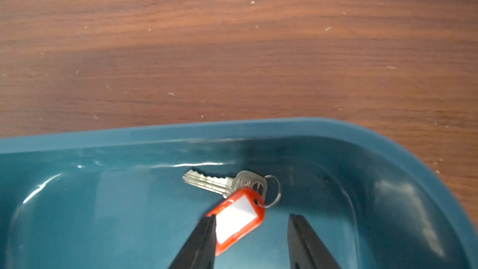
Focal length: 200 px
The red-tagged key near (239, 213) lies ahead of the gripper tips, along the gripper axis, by 19mm.
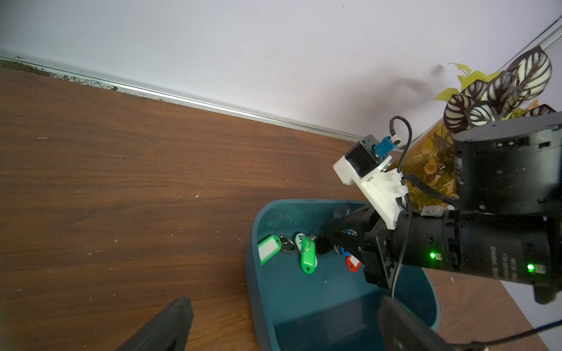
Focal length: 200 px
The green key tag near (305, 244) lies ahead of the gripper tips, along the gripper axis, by 151mm.
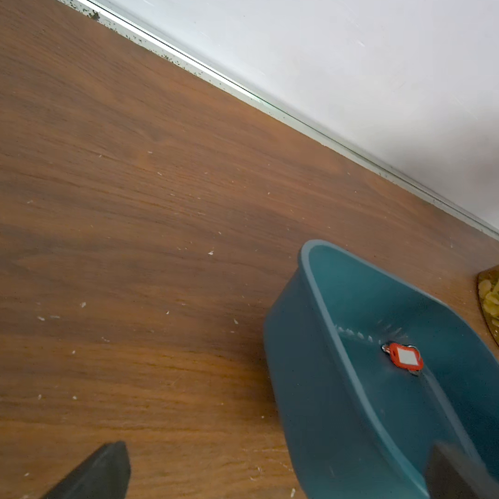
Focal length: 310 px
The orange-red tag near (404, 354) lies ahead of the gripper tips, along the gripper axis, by 188mm.
